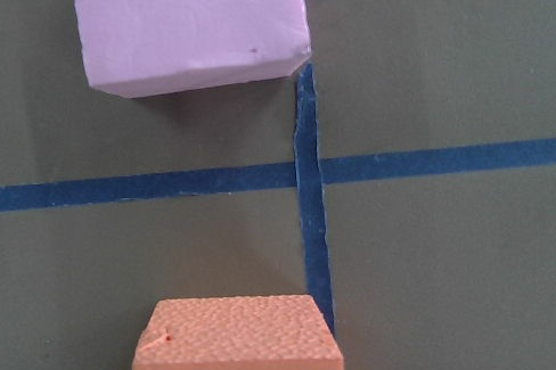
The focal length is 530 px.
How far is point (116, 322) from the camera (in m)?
0.207
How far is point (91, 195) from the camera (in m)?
0.206
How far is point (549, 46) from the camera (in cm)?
19.9
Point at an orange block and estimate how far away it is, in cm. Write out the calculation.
Position in the image: (226, 353)
Edge pixels: (136, 352), (340, 352)
Size in the image = 340 - 136 = 204 px
True size: about 5.6 cm
Depth = focal length * true size / size in the image = 530 * 5.6 / 204 = 14.5 cm
